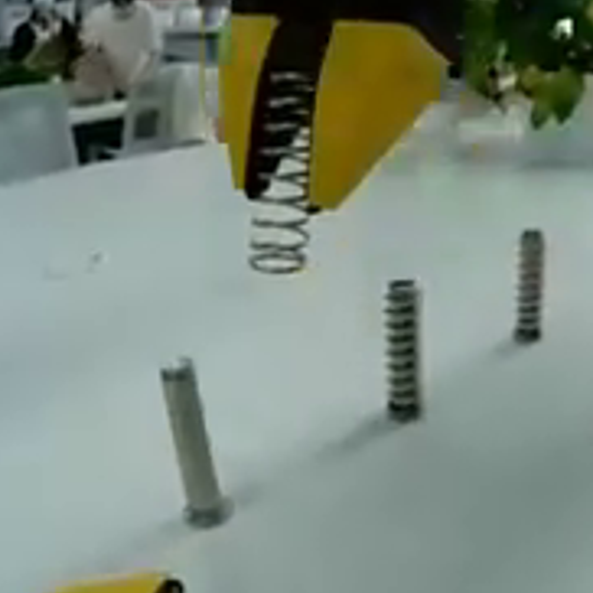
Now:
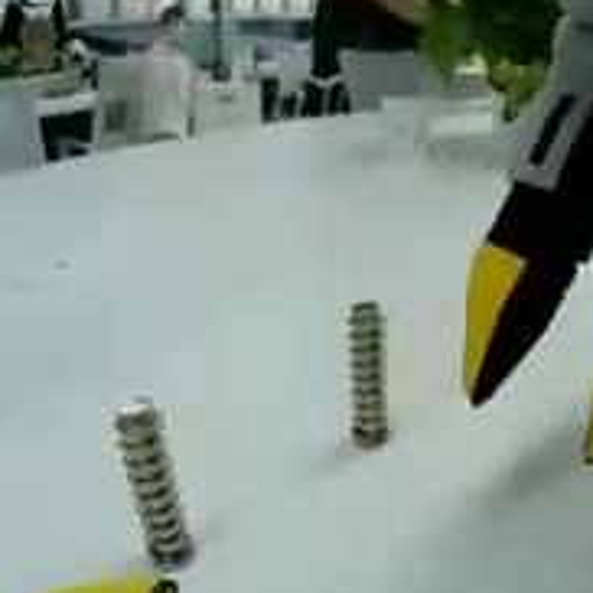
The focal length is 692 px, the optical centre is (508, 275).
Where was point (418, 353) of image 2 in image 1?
[445, 345]
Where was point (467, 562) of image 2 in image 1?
[489, 536]
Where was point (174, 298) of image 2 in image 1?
[205, 292]
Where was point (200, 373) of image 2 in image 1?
[231, 360]
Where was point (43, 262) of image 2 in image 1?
[76, 257]
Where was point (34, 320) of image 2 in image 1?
[67, 311]
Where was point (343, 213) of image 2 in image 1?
[372, 215]
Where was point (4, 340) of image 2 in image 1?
[37, 329]
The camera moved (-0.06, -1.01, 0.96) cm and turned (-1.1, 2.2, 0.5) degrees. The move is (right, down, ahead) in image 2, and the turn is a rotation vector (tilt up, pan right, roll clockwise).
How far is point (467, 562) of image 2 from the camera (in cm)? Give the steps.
Match in image 1: (489, 536)
Lens distortion: too large to triangulate
Estimated depth: about 21.1 cm
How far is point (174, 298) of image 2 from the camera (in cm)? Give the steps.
Match in image 1: (205, 292)
Lens distortion: too large to triangulate
Estimated depth: about 42.3 cm
